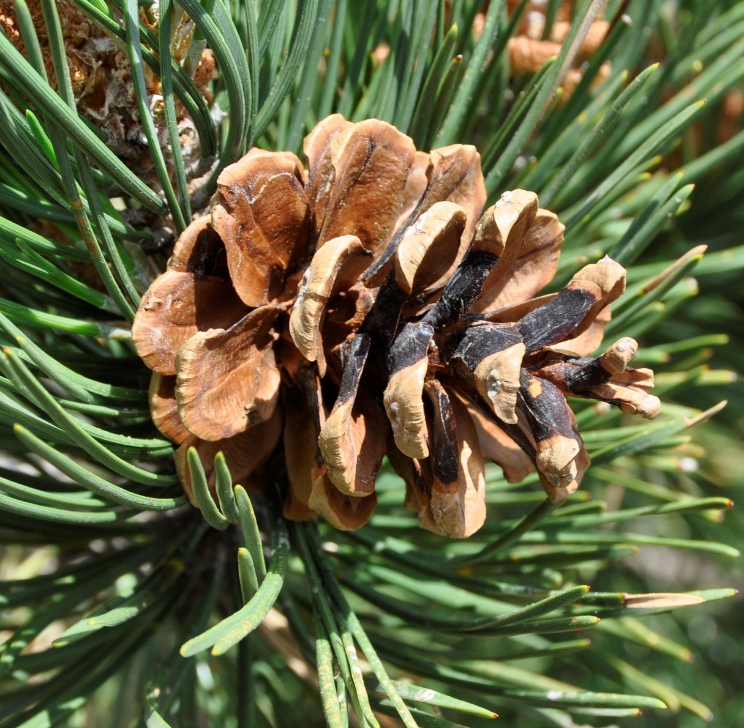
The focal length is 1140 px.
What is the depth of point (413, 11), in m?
0.150
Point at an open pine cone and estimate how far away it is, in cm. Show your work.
Position in the image: (378, 330)
Opposite edges: (147, 297), (650, 375)
Size in the image = sqrt((650 - 147)**2 + (375 - 297)**2) = 509 px
Actual size ~ 6.0 cm
Depth = focal length * actual size / size in the image = 1140 * 6.0 / 509 = 13.4 cm
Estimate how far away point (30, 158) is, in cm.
12.6
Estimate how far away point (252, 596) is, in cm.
12.6
